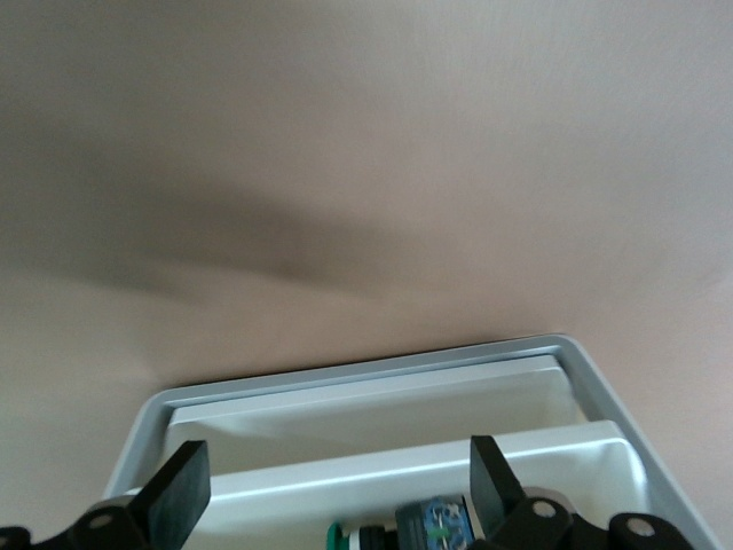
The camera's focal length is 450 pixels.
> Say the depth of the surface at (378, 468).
0.210 m
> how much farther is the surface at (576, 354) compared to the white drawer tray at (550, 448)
0.057 m
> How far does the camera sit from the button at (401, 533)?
0.224 m
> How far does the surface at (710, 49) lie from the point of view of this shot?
0.194 m
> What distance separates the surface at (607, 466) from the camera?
0.211 m
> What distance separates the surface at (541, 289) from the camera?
0.268 m
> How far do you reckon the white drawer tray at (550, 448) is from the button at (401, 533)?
0.086 m
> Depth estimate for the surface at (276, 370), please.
0.293 m
